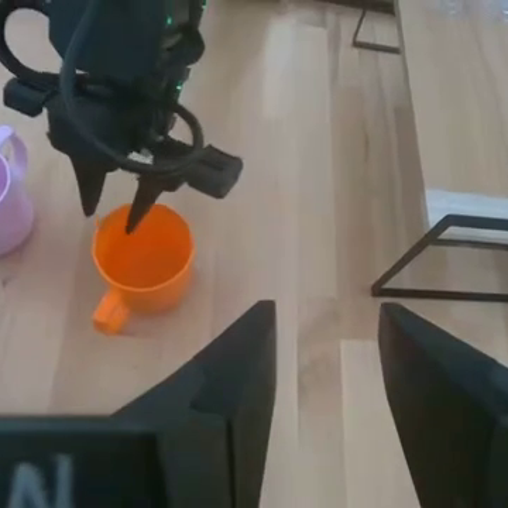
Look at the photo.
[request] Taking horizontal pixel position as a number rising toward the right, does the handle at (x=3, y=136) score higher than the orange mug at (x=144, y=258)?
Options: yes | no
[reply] no
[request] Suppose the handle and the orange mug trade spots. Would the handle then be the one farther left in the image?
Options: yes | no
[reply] no
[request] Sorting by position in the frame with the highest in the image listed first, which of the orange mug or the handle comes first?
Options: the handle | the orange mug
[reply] the handle
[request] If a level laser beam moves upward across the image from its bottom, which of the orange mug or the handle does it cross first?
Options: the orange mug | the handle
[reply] the orange mug
